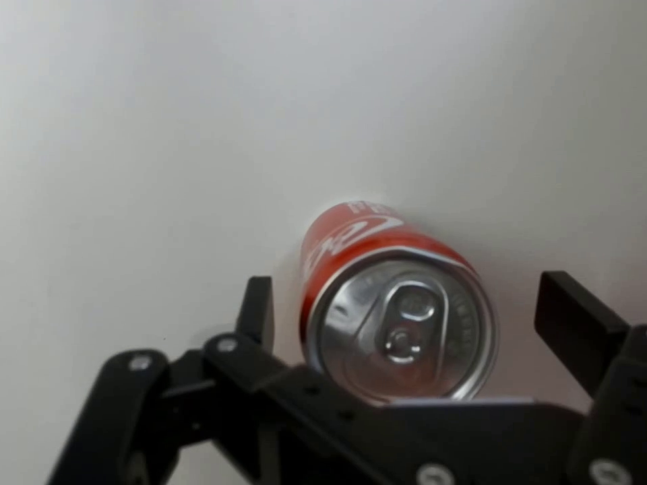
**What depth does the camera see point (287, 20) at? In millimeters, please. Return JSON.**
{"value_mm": 217}

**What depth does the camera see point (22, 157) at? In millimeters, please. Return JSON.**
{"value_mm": 220}

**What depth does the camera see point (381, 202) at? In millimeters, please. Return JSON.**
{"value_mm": 234}

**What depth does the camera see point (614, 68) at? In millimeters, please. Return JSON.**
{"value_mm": 230}

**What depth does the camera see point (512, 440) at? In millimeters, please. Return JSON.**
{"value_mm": 89}

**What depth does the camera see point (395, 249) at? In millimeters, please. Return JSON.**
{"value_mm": 156}

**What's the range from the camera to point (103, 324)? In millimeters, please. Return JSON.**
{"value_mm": 235}

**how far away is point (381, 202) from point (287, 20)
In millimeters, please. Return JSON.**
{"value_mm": 91}

